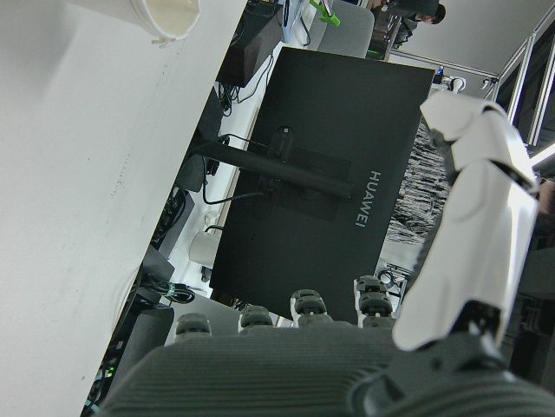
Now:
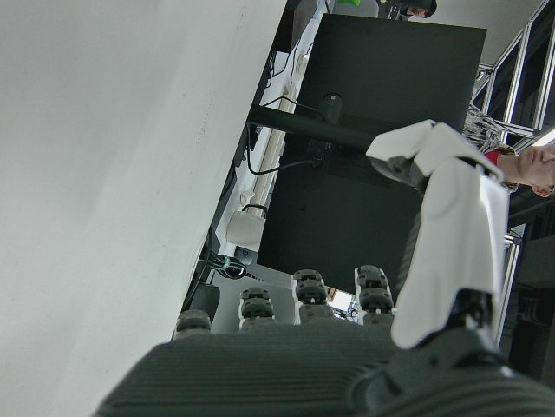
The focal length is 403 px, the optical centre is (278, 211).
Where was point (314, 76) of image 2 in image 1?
[270, 108]
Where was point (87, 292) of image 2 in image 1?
out of view
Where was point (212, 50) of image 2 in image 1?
[123, 112]
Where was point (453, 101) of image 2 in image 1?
[397, 140]
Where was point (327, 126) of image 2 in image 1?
[271, 163]
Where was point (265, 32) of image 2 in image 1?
[201, 79]
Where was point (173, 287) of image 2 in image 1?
[97, 323]
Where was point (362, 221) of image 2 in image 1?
[307, 253]
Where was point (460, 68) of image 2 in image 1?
[406, 108]
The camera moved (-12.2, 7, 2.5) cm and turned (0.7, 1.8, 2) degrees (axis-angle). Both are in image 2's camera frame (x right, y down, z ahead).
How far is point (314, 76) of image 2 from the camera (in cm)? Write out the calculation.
In image 1: (270, 108)
Lens distortion: small
Without the rotation = (270, 108) rotated by (-0.7, -1.8, -2) degrees = (254, 114)
Parallax in x = 254 - 314 = -60 px
Pixels from centre = 254 - 278 = -24 px
Depth = (focal length · move right - pixels from centre · move ahead) / parallax = (403 · (-12.2) - (-24) · 2.5) / (-60) = (-4916.6 - (-60)) / (-60) = -4856.6 / (-60) = 80.9 cm
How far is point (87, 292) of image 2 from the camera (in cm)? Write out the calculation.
In image 1: out of view, so can't triangulate
Depth by eye ≈ 32.3 cm
